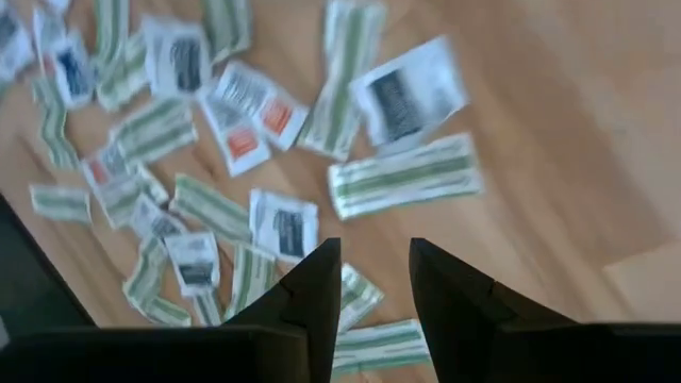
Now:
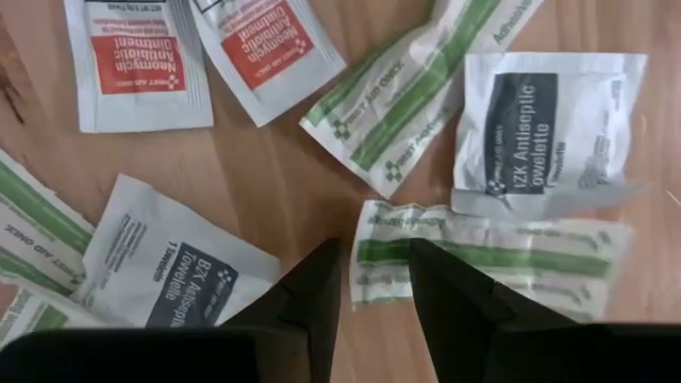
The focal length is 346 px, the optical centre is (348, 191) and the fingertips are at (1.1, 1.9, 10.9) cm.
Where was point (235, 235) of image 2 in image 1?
[296, 199]
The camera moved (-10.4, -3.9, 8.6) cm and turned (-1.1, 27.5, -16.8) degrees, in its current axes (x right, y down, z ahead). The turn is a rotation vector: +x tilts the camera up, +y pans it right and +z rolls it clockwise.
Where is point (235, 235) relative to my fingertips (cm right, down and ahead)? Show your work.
Match in image 1: (296, 199)
Lens distortion: small
With the camera's turn undone = (296, 199) rotated by (1.1, -27.5, 16.8) degrees = (100, 146)
Parallax in x = 100 - 235 = -135 px
Pixels from centre = 100 - 348 = -248 px
Depth = (focal length * move right - pixels from centre * move ahead) / parallax = (346 * (-10.4) - (-248) * 8.6) / (-135) = (-3598.4 - (-2132.8)) / (-135) = -1465.6 / (-135) = 10.9 cm
Right of the camera = (x - centre x) * depth / focal length = (235 - 348) * 10.9 / 346 = -3.6 cm
Down from the camera = (y - centre y) * depth / focal length = (235 - 191) * 10.9 / 346 = 1.4 cm
Offset = (right, down, depth) - fingertips = (-3.6, 1.4, 10.9) - (1.1, 1.9, 10.9) = (-4.7, -0.5, 0.0) cm
Between the fingers? maybe
